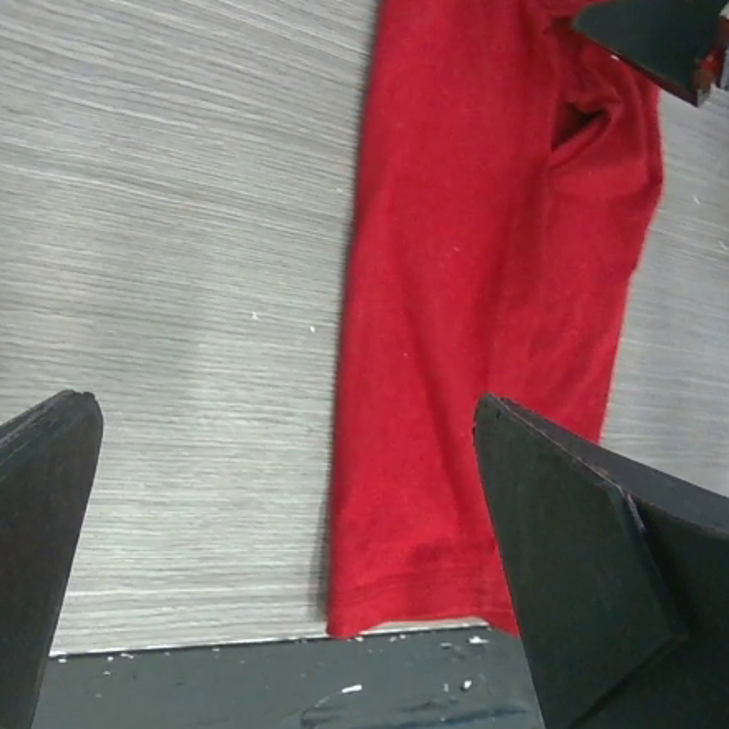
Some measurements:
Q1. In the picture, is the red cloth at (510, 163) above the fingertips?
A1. yes

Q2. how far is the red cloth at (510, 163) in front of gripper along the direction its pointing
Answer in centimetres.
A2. 25.3

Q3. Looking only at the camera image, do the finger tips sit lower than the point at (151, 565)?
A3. no

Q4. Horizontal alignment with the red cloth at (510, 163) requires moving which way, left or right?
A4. right

